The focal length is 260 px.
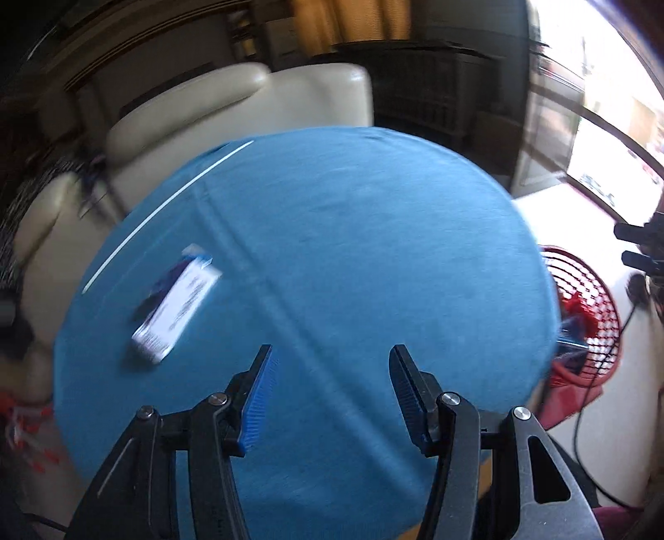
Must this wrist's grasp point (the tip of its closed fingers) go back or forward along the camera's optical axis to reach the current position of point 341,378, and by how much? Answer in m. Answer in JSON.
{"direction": "forward", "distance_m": 0.073}

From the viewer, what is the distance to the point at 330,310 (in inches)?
9.73

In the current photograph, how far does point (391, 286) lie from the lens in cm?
25.4

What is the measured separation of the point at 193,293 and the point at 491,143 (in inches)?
81.63

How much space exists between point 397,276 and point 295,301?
0.359 feet

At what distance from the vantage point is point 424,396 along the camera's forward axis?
0.08m

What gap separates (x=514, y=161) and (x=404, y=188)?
4.209 ft

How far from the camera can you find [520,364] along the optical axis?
17.9 centimetres

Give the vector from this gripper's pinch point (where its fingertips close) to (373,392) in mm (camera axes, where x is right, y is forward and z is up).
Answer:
(34, 62, -52)

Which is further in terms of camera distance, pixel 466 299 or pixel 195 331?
pixel 195 331

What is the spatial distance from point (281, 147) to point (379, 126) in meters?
2.10

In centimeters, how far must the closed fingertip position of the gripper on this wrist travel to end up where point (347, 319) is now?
10.9

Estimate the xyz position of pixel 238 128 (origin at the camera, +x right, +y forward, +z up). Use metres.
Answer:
(-0.277, 0.616, 0.465)

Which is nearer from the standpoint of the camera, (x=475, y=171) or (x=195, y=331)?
(x=195, y=331)

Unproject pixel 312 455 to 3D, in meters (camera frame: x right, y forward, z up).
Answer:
(-0.015, 0.166, -0.132)

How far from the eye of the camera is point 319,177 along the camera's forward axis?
41.2 centimetres

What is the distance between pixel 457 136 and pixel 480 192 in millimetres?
1654

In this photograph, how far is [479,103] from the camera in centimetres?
131.7

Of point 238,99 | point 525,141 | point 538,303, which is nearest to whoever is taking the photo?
point 538,303

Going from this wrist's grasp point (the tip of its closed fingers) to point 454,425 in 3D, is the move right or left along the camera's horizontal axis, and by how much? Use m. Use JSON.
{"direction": "right", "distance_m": 0.037}

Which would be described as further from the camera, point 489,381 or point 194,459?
point 489,381

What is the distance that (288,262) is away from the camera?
0.973 feet

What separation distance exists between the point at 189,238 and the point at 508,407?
47.1 centimetres

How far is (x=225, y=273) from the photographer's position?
0.30m

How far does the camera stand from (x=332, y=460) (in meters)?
0.16

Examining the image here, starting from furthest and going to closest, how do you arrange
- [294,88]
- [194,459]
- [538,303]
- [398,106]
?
[398,106]
[294,88]
[538,303]
[194,459]

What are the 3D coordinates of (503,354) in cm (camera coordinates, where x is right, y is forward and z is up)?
(15.7, 18.9, -6.4)
